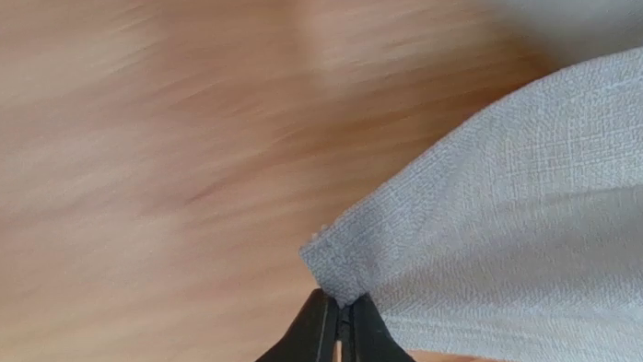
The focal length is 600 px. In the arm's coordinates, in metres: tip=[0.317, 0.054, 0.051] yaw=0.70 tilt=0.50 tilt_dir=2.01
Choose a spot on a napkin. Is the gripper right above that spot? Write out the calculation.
Napkin: pixel (640, 251)
Where the gripper would land: (319, 244)
Error right in the image ≈ 0.093 m
Error up in the image ≈ 0.000 m
Image right, in the arm's axes = (cos(yaw), sin(yaw)) = (cos(0.70), sin(0.70)) = (0.765, 0.644)
Image up, in the arm's axes = (-sin(yaw), cos(yaw)) = (-0.644, 0.765)
Move = error right × image right + error up × image up = 0.093 × (0.765, 0.644) + 0.000 × (-0.644, 0.765) = (0.071, 0.060) m
Goal = tip + move = (0.317, 0.054) + (0.071, 0.060) = (0.388, 0.114) m
Distance to move = √(0.071² + 0.060²) = 0.093 m
Lined up (within 0.02 m)? 0.093 ≥ 0.02, so no
